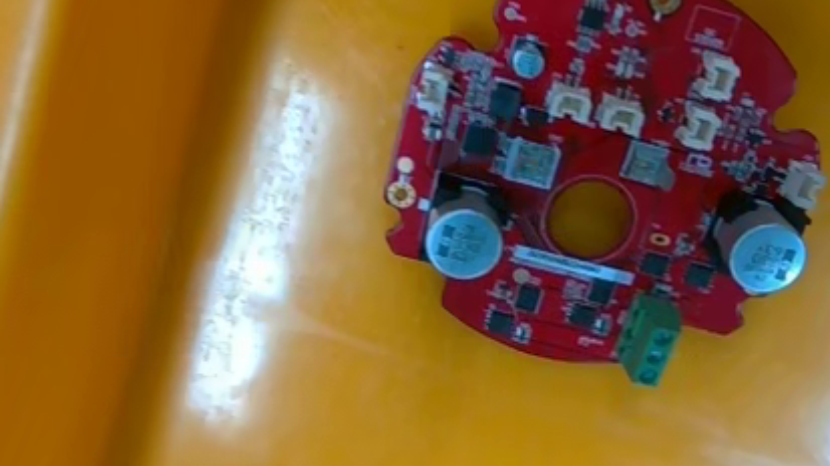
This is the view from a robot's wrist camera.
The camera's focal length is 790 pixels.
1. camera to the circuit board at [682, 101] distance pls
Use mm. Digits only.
165
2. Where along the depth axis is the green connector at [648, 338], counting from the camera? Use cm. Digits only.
17.2
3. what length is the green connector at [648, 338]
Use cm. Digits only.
2.0
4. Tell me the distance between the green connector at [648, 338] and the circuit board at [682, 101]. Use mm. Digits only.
52
